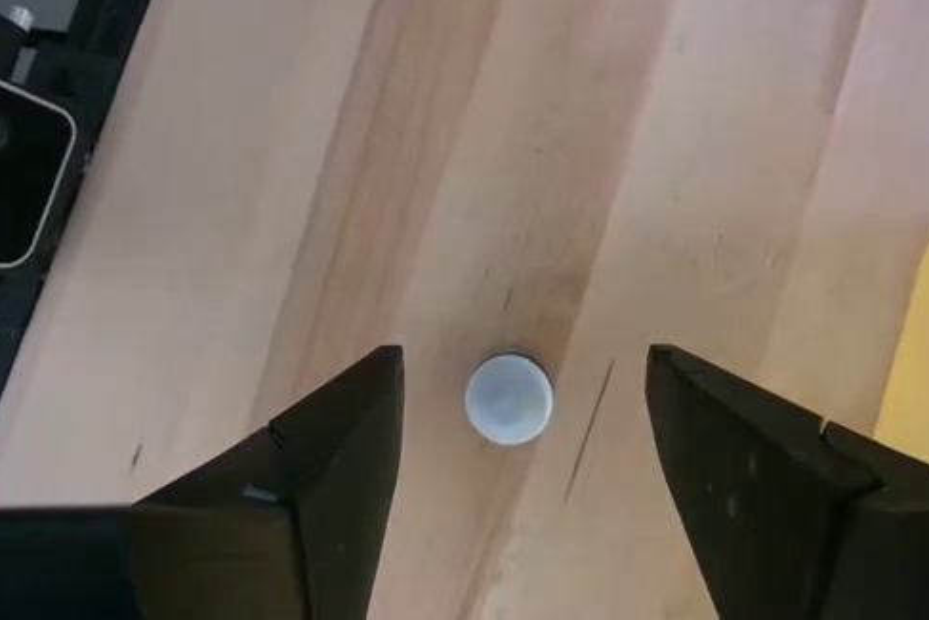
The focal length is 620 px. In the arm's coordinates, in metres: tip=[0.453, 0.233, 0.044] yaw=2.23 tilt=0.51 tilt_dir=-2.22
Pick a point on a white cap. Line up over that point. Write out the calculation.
White cap: pixel (510, 397)
Where the gripper would land: (543, 378)
Offset right in the picture ≈ -0.007 m
Offset up in the picture ≈ -0.004 m
Picture right, in the arm's axes = (cos(yaw), sin(yaw)) = (cos(2.23), sin(2.23)) = (-0.612, 0.790)
Picture up, in the arm's axes = (-sin(yaw), cos(yaw)) = (-0.790, -0.612)
Move = offset right × picture right + offset up × picture up = -0.007 × (-0.612, 0.790) + (-0.004) × (-0.790, -0.612) = (0.007, -0.003) m
Target = tip + move = (0.453, 0.233) + (0.007, -0.003) = (0.460, 0.230) m
Length of the move = √(0.007² + (-0.003)²) = 0.008 m
Already lined up (within 0.02 m)? 0.008 < 0.02, so yes
